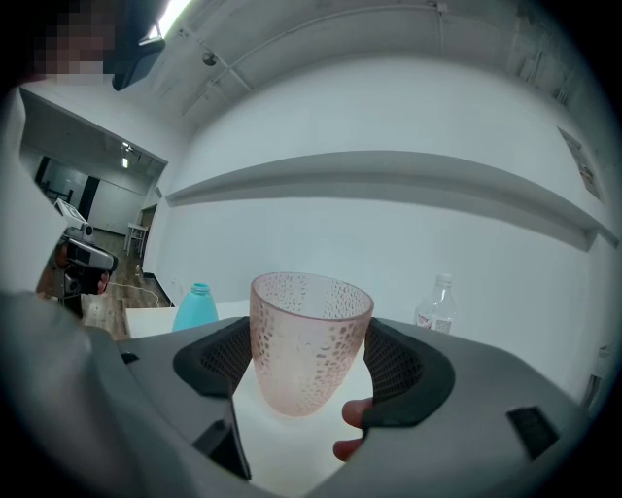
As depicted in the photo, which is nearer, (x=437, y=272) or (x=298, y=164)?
(x=437, y=272)

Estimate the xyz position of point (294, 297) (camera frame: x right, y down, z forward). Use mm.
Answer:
(-10, 37, 104)

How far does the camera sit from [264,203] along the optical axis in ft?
3.11

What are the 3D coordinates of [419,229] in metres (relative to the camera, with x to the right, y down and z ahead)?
(0.487, -0.077, 0.548)

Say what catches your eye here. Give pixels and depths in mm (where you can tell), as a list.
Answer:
- clear water bottle [438, 303]
- pink dimpled cup [312, 340]: 57 mm
- container [198, 307]: 158 mm

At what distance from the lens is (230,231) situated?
1.06 m

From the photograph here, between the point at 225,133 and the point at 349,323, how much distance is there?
197.1 centimetres

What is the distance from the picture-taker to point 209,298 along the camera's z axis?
0.17 m

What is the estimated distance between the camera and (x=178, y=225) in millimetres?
1649

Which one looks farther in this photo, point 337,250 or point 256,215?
point 256,215

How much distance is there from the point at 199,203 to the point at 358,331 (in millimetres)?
1939

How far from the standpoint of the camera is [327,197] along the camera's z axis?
758mm

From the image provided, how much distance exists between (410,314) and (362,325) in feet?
2.07

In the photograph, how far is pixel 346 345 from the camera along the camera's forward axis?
0.209 ft

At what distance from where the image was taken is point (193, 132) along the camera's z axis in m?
2.18

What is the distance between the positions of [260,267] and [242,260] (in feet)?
0.60

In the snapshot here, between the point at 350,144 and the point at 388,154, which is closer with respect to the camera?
the point at 388,154

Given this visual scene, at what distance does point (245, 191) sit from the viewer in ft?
3.52
